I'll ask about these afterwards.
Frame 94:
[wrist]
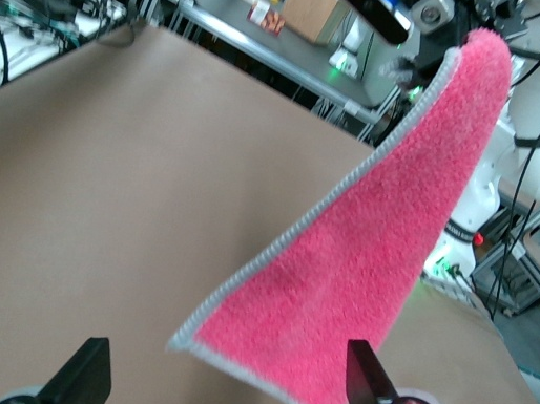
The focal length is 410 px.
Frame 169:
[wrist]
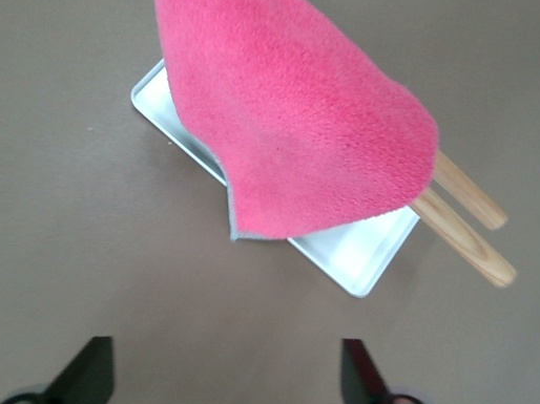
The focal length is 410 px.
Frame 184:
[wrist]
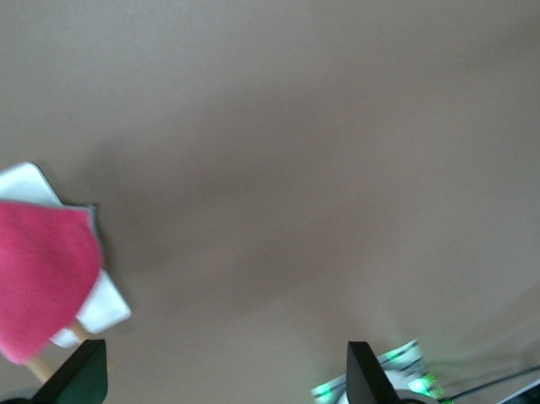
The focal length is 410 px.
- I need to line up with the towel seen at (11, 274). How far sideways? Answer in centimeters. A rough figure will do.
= left 24
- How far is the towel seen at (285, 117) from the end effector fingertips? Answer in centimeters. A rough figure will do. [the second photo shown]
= 10
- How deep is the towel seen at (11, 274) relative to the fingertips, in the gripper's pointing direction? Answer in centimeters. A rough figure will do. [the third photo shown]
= 24
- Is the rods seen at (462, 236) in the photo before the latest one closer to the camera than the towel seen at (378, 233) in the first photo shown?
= Nope
